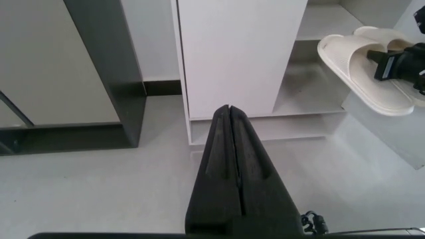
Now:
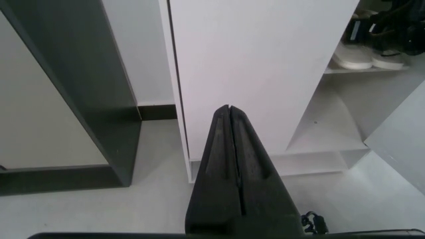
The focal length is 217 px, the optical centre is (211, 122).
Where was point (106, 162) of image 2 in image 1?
[118, 121]
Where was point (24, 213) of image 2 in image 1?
[47, 169]
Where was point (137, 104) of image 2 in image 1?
[143, 79]
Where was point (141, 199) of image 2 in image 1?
[147, 158]
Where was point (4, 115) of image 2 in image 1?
[40, 71]
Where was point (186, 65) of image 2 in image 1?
[186, 25]
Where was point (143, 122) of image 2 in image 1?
[148, 97]
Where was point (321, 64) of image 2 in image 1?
[293, 26]
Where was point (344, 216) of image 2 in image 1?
[326, 172]
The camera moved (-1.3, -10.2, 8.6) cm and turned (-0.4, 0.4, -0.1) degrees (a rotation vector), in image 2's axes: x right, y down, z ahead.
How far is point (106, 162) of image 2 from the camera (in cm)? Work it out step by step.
In image 1: (118, 121)
Lens distortion: small
Without the rotation = (118, 121) rotated by (0.4, -0.4, 0.1) degrees = (116, 119)
Parallax in y = 119 - 162 = -43 px
Pixels from centre = 119 - 122 = -3 px
Depth = (focal length * move down - pixels from centre * move ahead) / parallax = (217 * (-10.2) - (-3) * 8.6) / (-43) = (-2213.4 - (-25.8)) / (-43) = -2187.6 / (-43) = 50.9 cm
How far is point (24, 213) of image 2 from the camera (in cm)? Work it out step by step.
In image 1: (47, 169)
Lens distortion: small
Without the rotation = (47, 169) rotated by (0.4, -0.4, 0.1) degrees = (45, 167)
Parallax in y = 167 - 213 = -46 px
Pixels from centre = 167 - 122 = 45 px
Depth = (focal length * move down - pixels from centre * move ahead) / parallax = (217 * (-10.2) - 45 * 8.6) / (-46) = (-2213.4 - 387) / (-46) = -2600.4 / (-46) = 56.5 cm
